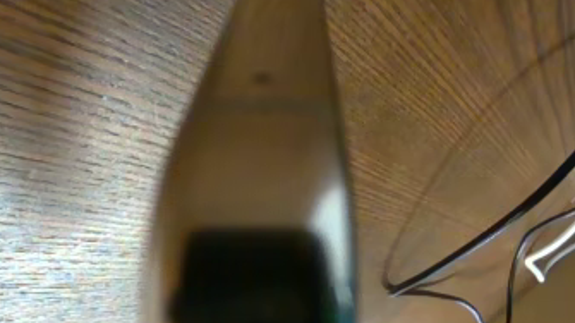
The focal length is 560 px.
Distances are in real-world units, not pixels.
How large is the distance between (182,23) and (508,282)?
0.616 meters

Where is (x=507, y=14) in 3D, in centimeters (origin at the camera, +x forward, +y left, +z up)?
(18.7, -7.2, 4.8)

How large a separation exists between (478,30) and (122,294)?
138mm

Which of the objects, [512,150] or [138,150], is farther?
[512,150]

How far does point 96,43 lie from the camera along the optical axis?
0.102 metres

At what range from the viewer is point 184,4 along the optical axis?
108 mm

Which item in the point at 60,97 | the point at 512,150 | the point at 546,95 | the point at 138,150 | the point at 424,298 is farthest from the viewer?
the point at 424,298

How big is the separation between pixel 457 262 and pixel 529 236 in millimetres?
144

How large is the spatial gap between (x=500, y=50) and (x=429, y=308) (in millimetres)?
304

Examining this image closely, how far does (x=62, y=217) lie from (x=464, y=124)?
161 millimetres

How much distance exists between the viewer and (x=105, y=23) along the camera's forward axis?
101mm

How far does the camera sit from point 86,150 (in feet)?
0.382

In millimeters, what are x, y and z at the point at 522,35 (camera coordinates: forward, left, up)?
(204, -85, 45)

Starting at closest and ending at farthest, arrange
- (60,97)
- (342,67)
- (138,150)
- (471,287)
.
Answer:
(60,97) → (138,150) → (342,67) → (471,287)

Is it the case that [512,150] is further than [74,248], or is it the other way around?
[512,150]

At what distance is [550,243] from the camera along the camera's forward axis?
60.2 cm

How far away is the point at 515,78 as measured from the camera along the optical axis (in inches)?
8.98

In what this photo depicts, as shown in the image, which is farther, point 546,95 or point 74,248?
point 546,95

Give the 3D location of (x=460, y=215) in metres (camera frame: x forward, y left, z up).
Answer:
(0.315, -0.099, -0.031)

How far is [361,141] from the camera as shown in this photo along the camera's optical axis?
184 mm

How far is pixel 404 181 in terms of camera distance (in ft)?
0.755

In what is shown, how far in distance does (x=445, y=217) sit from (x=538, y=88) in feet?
0.275

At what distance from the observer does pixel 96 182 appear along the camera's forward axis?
0.125 meters
